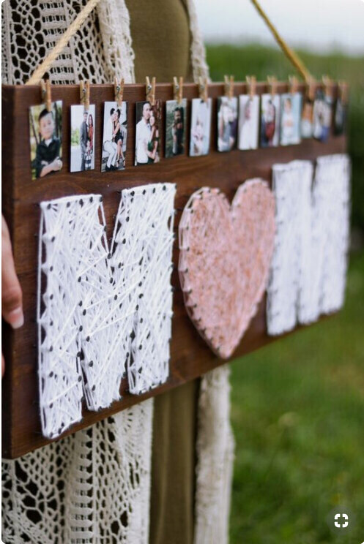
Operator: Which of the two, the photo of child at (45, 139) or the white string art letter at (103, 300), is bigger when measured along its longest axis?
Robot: the white string art letter
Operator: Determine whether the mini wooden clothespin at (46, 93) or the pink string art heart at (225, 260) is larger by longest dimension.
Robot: the pink string art heart
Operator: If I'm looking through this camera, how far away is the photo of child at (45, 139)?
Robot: 95.8 cm
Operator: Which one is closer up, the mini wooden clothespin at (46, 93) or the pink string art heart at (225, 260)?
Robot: the mini wooden clothespin
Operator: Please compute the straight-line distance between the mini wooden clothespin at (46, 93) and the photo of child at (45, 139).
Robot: 3.5 cm
